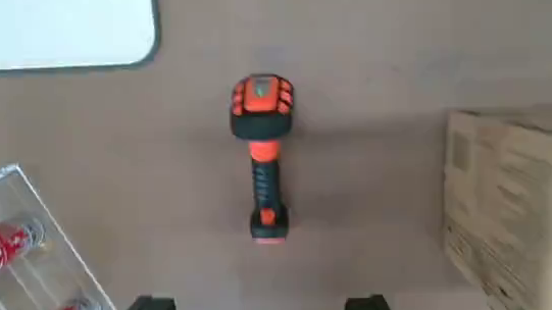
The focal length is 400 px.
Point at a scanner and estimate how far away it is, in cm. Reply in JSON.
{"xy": [260, 154], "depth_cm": 44.2}
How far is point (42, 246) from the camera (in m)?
0.559
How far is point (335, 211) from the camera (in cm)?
54.2
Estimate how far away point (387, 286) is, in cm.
57.1
